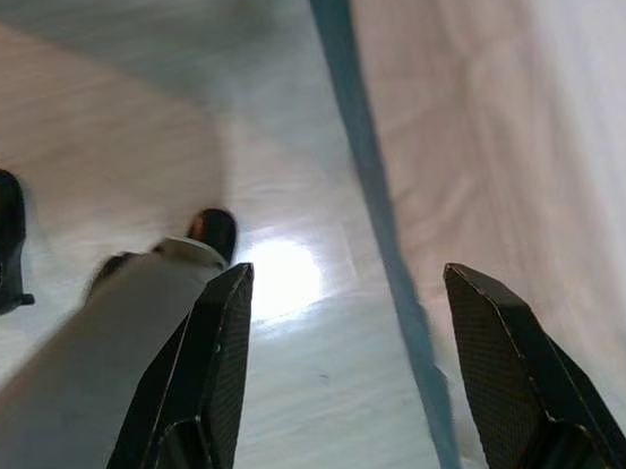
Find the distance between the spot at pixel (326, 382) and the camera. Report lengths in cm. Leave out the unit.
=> 69.5
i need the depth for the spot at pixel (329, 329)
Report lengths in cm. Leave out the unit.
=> 66.5
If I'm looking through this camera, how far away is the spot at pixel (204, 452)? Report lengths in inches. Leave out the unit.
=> 2.8
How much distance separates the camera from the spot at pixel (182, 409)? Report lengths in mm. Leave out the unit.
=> 69
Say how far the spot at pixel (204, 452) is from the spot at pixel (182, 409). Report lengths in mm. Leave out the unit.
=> 9
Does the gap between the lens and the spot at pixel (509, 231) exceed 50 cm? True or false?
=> false
